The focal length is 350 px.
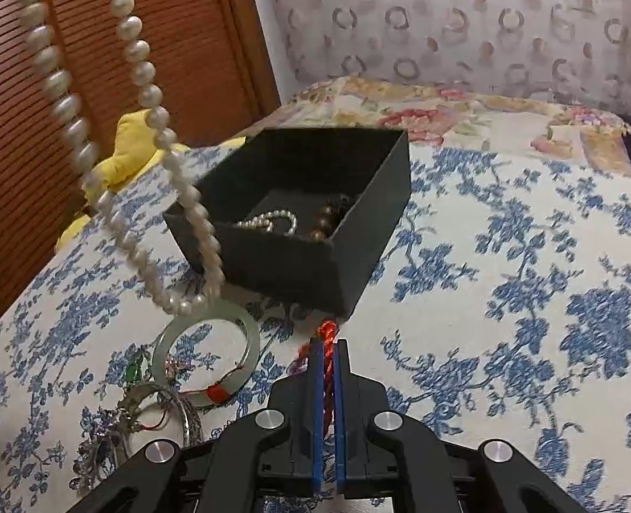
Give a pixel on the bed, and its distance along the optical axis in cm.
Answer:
(557, 278), 17.6 cm

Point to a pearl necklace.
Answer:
(141, 72)

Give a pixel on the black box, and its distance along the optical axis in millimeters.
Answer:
(306, 216), 276 millimeters

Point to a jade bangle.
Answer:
(208, 352)

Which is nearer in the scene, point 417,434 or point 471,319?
point 417,434

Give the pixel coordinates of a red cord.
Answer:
[326, 364]

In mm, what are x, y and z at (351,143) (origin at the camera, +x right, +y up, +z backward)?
(27, 86, -259)

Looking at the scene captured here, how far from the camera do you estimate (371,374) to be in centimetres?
16.6

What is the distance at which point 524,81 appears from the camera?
152.9 centimetres

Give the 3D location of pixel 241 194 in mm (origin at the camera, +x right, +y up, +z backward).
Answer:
(-61, 51, -281)

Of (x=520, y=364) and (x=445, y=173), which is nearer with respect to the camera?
(x=520, y=364)

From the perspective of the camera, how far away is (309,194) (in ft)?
0.975

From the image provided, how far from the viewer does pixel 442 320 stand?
0.585ft

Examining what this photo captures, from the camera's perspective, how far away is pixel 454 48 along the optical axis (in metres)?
1.601

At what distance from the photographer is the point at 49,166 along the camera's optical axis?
0.700 m

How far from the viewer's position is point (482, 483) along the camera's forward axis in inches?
2.28

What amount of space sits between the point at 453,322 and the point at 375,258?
2.52 inches

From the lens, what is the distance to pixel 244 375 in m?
0.176

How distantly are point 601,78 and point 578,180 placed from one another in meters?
1.890

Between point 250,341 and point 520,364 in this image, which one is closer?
point 520,364

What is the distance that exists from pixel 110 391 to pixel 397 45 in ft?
6.954

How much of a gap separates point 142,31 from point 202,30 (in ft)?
0.871
